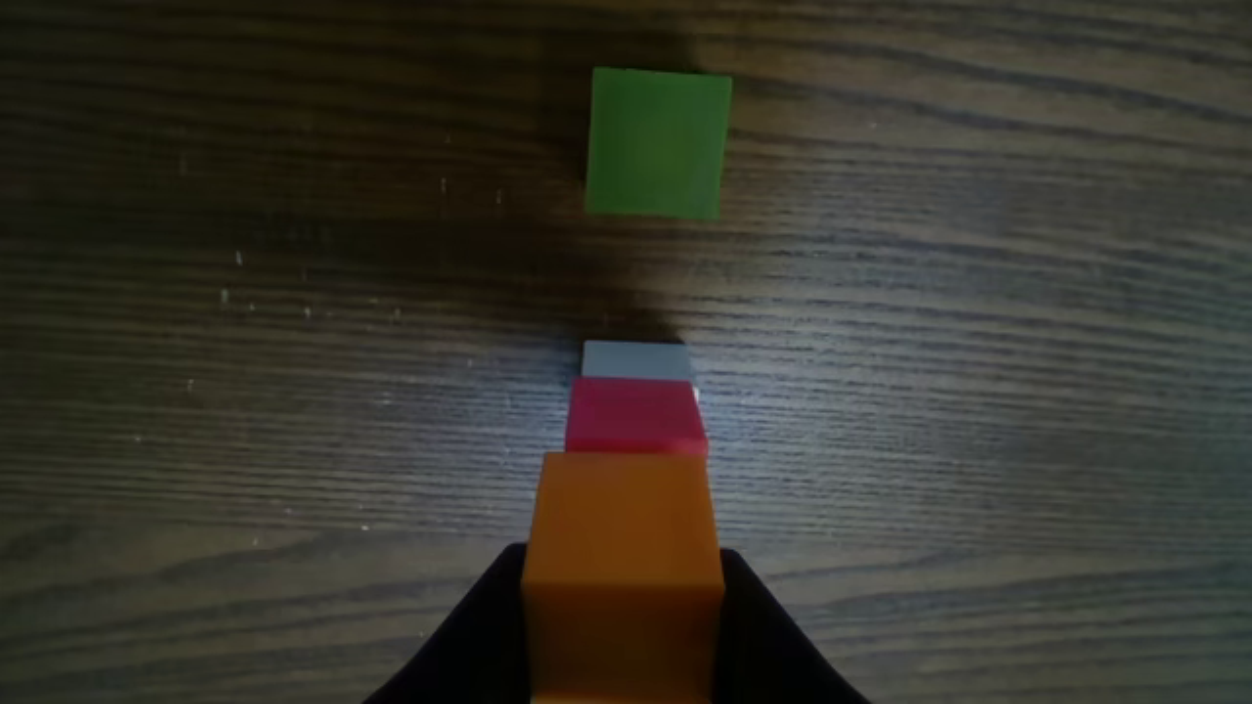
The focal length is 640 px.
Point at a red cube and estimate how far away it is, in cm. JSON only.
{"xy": [634, 415], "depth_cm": 12.5}
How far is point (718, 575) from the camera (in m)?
0.082
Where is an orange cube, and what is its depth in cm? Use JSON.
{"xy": [621, 527], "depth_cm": 8.8}
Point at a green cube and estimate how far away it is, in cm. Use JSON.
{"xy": [658, 143], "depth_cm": 12.3}
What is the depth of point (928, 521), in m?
0.183
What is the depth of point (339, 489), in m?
0.176
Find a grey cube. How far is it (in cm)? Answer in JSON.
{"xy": [640, 360], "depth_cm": 15.3}
